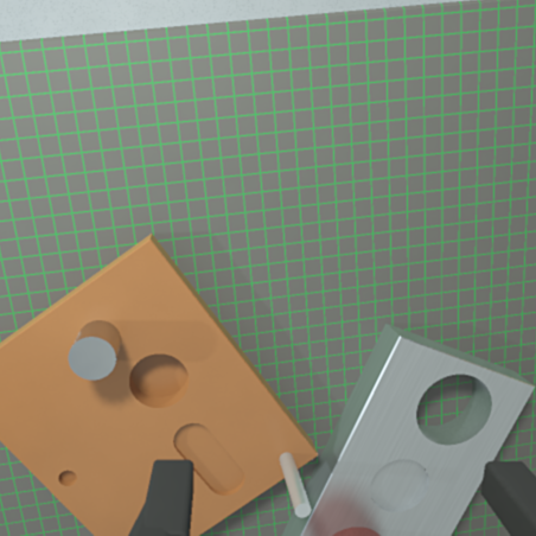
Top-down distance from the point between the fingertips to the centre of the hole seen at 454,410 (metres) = 0.121
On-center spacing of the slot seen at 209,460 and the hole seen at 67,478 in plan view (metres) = 0.074
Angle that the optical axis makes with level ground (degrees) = 72
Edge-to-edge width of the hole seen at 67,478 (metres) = 0.009
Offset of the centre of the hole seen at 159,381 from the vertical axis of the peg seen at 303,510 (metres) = 0.083
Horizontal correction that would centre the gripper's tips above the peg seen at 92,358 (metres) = 0.080
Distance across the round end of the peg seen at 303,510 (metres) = 0.008
